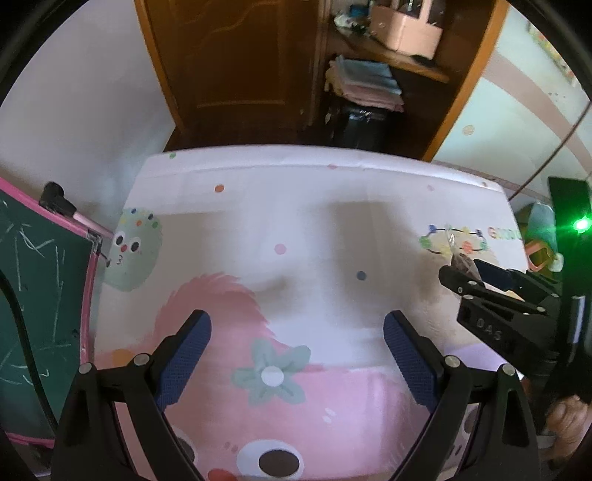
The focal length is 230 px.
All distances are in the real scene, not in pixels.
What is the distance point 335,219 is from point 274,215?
6.9 cm

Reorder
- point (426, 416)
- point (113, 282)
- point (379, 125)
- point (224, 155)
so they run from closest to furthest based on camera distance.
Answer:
point (426, 416)
point (113, 282)
point (224, 155)
point (379, 125)

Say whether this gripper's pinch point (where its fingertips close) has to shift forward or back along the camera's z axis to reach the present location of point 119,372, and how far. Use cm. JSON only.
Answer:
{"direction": "back", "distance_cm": 7.4}

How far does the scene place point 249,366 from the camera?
0.639 feet

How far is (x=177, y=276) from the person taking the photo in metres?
0.23

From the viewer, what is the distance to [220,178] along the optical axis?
10.83 inches

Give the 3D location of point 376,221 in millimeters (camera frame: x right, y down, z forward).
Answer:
(96, -34, 255)

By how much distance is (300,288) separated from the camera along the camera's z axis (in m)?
0.23

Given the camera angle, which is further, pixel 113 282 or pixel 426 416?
pixel 113 282

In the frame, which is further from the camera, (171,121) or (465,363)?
(171,121)

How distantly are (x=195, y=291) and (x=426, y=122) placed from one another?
2.779 ft

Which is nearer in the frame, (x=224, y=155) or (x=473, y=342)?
(x=473, y=342)

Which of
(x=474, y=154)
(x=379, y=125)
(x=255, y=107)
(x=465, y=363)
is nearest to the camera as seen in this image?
(x=465, y=363)

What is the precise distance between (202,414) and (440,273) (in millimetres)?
267

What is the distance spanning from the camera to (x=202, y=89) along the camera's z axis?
0.96 meters

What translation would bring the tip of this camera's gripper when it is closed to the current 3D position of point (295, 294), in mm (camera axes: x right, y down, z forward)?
(1, 8, 92)

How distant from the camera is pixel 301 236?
0.25 metres

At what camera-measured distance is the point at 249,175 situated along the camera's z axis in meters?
0.28

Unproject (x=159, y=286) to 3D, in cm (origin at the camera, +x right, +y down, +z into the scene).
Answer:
(-15.1, 4.0, 22.1)

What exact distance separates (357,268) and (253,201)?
14.1cm

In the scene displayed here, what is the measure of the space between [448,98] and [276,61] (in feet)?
2.69

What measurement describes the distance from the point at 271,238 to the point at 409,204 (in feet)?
0.59

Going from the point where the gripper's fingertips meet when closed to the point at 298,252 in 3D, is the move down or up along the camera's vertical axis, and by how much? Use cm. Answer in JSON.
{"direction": "up", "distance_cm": 3.4}

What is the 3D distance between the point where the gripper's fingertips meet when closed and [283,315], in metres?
0.09

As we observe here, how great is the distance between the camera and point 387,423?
170 mm

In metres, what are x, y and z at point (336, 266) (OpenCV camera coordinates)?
(0.043, 0.016, 0.234)

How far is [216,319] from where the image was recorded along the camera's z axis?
21.1cm
